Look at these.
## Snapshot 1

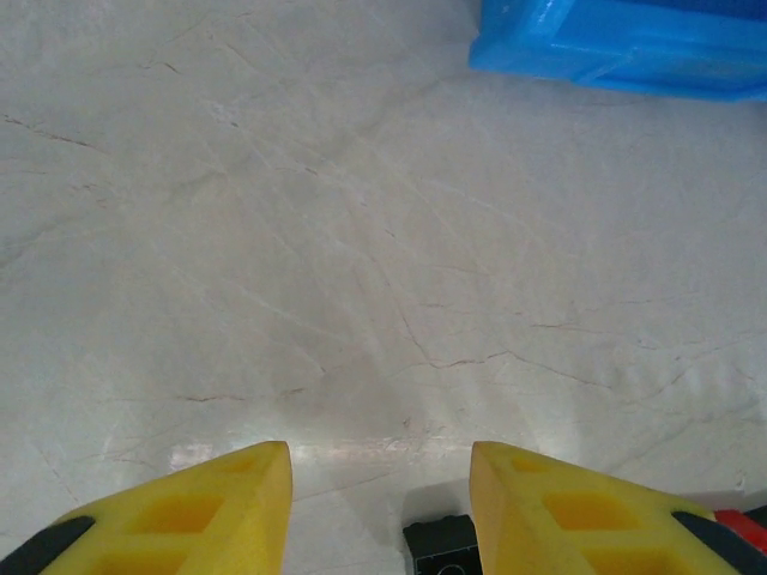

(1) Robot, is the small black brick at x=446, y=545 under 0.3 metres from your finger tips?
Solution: Yes
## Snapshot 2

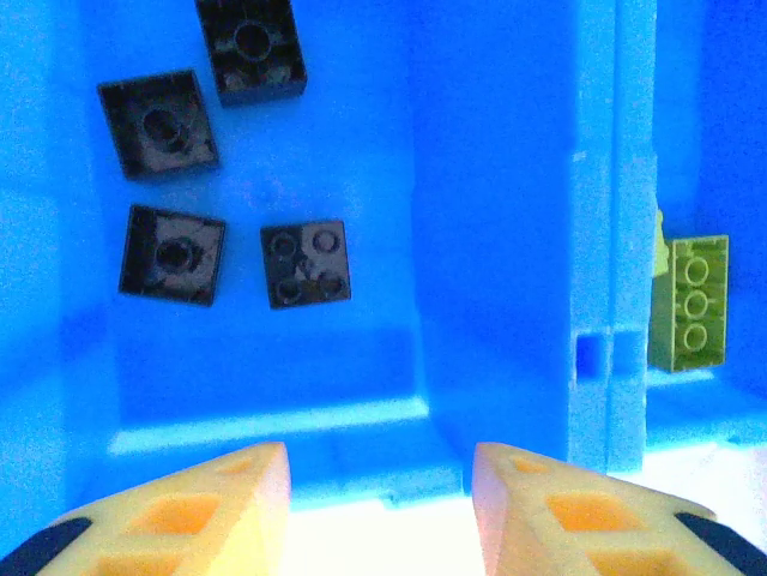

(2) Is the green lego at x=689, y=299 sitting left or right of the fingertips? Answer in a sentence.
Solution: Measured against the claw, the green lego at x=689, y=299 lies right.
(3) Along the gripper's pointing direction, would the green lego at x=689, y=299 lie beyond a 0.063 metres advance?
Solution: Yes
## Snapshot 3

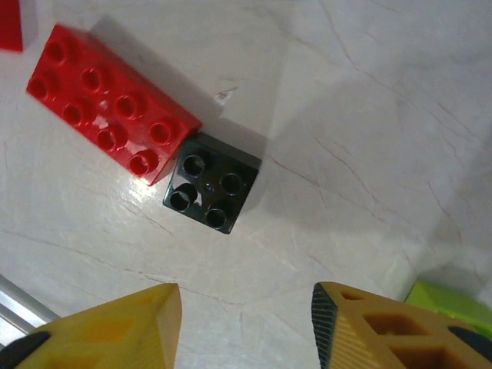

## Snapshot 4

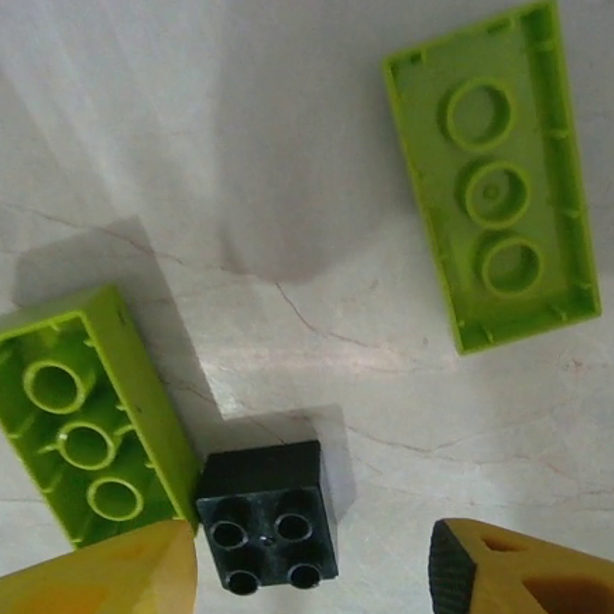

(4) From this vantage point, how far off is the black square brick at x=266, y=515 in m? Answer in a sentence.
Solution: The estimated depth of the black square brick at x=266, y=515 from the camera is 0.14 metres.
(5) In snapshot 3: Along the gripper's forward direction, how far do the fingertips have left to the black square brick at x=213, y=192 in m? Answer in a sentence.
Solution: In the gripper's forward direction, the gap from the tips to the black square brick at x=213, y=192 measures 0.04 metres.
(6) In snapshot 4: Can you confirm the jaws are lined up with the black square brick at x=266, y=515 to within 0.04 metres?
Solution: Yes
